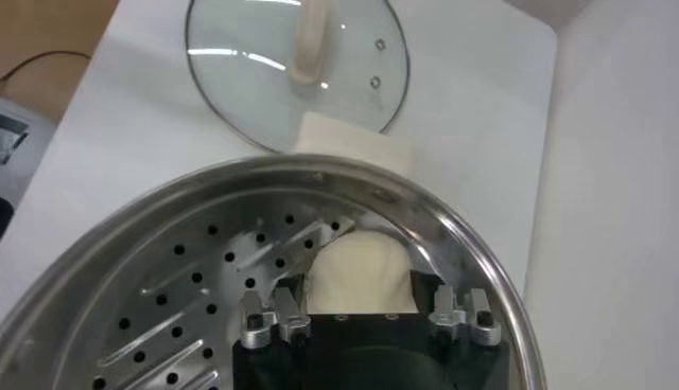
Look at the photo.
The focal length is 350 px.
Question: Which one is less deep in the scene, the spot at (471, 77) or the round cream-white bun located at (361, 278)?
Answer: The round cream-white bun located at (361, 278).

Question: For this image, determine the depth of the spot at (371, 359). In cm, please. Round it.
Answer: 14 cm.

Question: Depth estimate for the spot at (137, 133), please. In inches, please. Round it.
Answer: 15 in.

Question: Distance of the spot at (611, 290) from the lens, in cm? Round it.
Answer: 39 cm.

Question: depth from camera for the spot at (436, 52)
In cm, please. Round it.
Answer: 50 cm.

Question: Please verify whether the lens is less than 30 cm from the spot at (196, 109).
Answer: No.

